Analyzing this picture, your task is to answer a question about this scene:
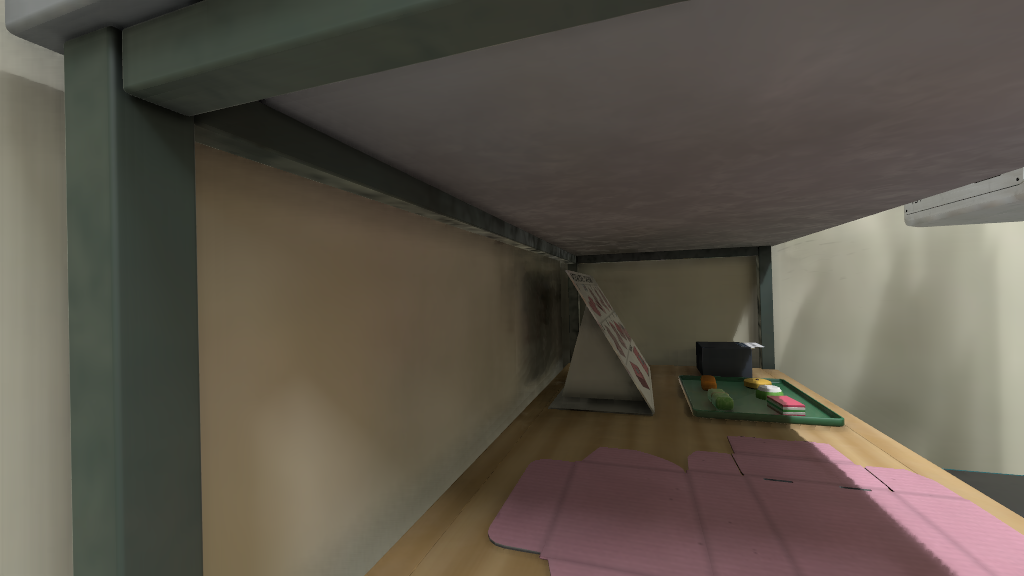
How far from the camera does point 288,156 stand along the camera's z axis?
226 millimetres

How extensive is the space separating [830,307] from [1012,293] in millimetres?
368

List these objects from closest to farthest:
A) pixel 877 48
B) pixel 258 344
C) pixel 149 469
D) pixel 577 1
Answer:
pixel 577 1 < pixel 149 469 < pixel 877 48 < pixel 258 344

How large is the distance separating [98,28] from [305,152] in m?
0.09

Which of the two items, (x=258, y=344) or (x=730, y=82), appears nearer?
(x=730, y=82)

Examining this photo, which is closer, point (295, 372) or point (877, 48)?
point (877, 48)

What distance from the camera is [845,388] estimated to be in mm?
1060

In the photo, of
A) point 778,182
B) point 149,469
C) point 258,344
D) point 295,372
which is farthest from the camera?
point 778,182

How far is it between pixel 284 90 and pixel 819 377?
1.35m

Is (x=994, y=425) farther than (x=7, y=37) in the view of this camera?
Yes

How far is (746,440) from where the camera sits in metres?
0.57

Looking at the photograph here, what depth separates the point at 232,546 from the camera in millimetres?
251

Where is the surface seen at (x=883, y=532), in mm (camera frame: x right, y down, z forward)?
(333, 219, 355)

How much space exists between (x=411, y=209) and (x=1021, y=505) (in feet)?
3.70

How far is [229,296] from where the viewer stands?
0.832 ft

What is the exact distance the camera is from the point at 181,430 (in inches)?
6.57

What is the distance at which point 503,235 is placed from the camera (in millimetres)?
578

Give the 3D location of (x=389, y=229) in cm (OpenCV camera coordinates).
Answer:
(-12.9, -6.2, 41.8)

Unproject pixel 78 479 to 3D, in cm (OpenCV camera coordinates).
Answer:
(-16.8, 7.4, 15.4)

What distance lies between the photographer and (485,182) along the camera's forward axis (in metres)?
0.38

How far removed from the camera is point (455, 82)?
0.20 metres

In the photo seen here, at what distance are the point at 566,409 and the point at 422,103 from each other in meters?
0.65

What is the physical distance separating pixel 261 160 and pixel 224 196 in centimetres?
4.8
